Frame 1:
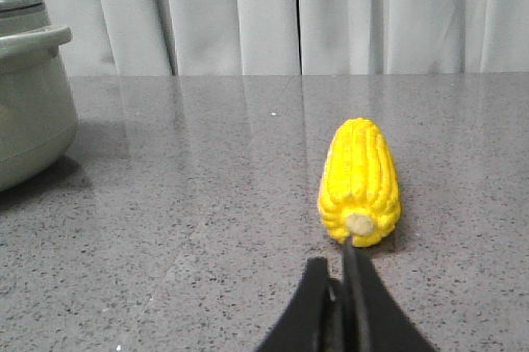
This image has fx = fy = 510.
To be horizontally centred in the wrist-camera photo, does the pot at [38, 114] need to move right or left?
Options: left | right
right
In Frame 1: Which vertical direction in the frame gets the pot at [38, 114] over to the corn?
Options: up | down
down
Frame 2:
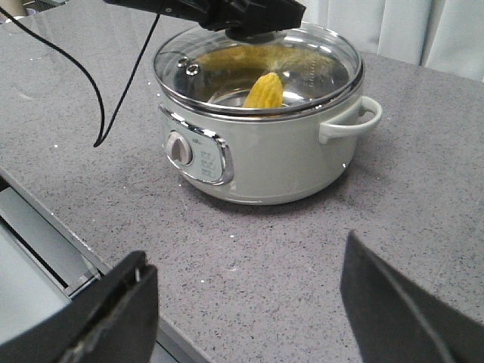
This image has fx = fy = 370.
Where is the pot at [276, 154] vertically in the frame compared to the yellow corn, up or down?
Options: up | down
down
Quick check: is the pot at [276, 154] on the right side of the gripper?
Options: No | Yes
Yes
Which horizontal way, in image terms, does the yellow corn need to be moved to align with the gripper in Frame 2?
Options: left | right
left
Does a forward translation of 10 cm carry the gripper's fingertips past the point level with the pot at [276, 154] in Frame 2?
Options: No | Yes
No
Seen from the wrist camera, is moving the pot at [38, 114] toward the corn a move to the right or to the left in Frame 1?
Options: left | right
right
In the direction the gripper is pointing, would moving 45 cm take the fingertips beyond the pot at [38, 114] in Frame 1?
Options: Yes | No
Yes
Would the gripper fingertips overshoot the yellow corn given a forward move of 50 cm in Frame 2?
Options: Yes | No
Yes
